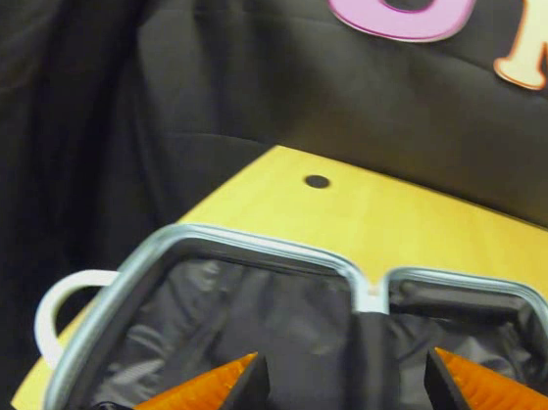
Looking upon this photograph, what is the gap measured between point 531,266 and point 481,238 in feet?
0.398

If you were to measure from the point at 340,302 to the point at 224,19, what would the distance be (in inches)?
27.80

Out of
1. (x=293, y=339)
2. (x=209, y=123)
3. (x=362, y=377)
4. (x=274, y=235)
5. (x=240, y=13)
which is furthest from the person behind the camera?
(x=209, y=123)

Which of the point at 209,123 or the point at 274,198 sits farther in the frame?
the point at 209,123

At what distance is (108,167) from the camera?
0.726 m

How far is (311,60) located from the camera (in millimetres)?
594

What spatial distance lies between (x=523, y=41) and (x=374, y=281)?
0.583 meters

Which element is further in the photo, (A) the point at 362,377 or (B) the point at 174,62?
(B) the point at 174,62

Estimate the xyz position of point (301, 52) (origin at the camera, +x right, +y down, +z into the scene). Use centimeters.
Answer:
(3.8, -36.6, 59.2)

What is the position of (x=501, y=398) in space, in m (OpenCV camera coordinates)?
(0.072, 0.075, 0.065)

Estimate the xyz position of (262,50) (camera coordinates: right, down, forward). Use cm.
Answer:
(-4.7, -38.7, 62.2)

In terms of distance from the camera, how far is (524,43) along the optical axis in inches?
14.90

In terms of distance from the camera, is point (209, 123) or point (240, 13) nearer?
point (240, 13)

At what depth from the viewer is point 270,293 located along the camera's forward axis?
297mm

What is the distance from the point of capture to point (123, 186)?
79.0 cm

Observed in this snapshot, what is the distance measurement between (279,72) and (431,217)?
1.557 ft

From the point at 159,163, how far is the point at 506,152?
0.866m

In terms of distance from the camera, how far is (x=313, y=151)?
28.31 inches

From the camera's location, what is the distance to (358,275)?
293 millimetres

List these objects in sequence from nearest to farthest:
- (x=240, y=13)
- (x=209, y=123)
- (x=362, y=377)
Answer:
(x=362, y=377) < (x=240, y=13) < (x=209, y=123)

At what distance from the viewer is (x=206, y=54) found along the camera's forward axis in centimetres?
67.3

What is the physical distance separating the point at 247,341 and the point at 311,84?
0.577 metres

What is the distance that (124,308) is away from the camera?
24.5 centimetres
